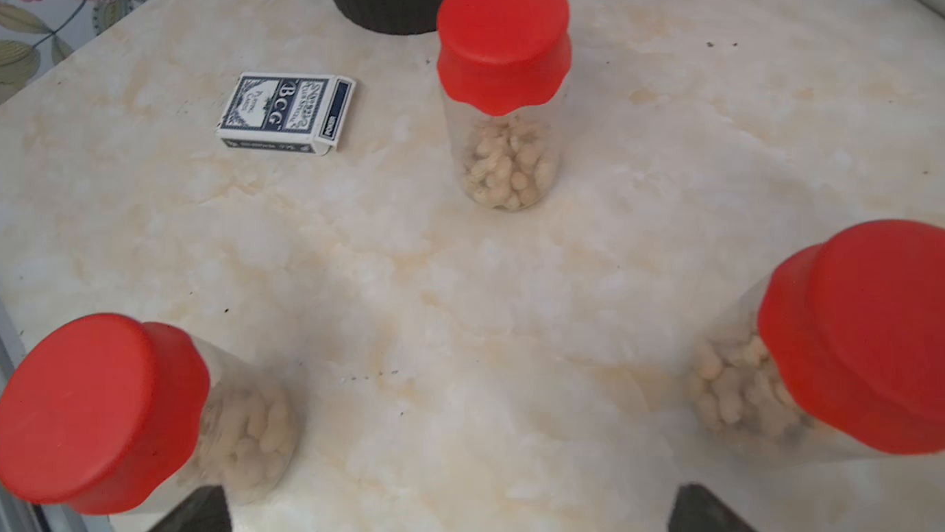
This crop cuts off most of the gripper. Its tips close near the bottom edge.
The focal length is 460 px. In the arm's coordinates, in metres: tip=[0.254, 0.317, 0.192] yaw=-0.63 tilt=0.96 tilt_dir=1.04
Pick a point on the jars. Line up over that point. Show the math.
Jars: pixel (901, 340)
Going straight down, the gripper lands at: (492, 523)
Gap right in the image: about 0.133 m
Gap up in the image: about 0.047 m
Image right, in the arm's axes = (cos(yaw), sin(yaw)) = (cos(-0.63), sin(-0.63)) = (0.808, -0.589)
Image up, in the arm's axes = (-sin(yaw), cos(yaw)) = (0.589, 0.808)
Move = gap right * image right + gap up * image up = 0.133 * (0.808, -0.589) + 0.047 * (0.589, 0.808) = (0.135, -0.040) m
Target = tip + move = (0.254, 0.317) + (0.135, -0.040) = (0.389, 0.277) m
Length of the move = sqrt(0.135^2 + (-0.040)^2) = 0.141 m
Lined up before moving (within 0.02 m)? 0.141 >= 0.02, so no
